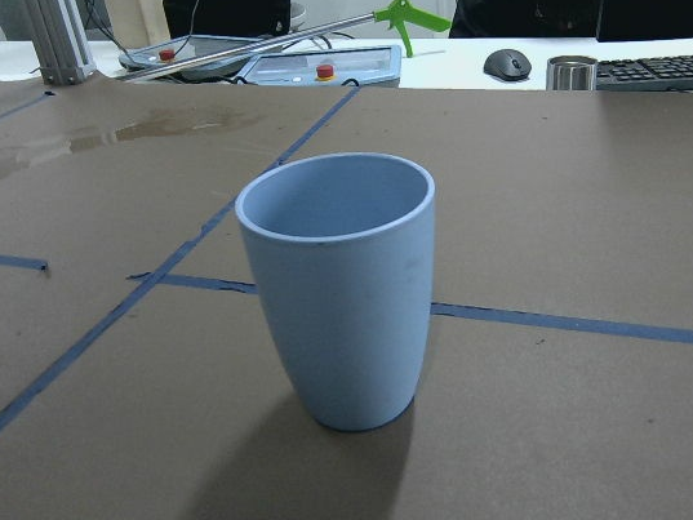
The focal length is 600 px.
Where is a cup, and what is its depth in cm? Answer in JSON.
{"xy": [338, 204], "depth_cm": 27.2}
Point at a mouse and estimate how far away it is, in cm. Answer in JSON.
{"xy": [507, 65], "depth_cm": 105.4}
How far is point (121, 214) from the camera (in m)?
0.465
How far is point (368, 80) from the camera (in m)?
1.002
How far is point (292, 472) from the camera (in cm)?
24.8
